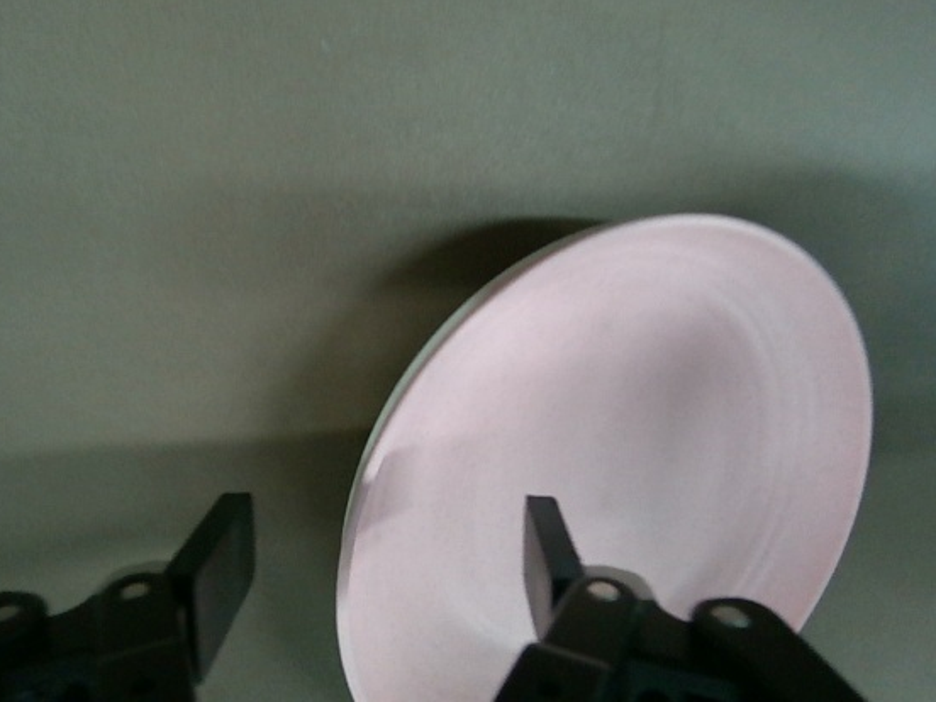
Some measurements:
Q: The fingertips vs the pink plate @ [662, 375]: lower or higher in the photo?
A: lower
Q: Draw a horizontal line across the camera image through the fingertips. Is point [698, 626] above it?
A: no
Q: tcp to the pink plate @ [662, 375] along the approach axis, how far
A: 4.8 centimetres
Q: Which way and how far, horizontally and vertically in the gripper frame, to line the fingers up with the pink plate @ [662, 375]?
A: 8.5 centimetres to the right, 3.5 centimetres up
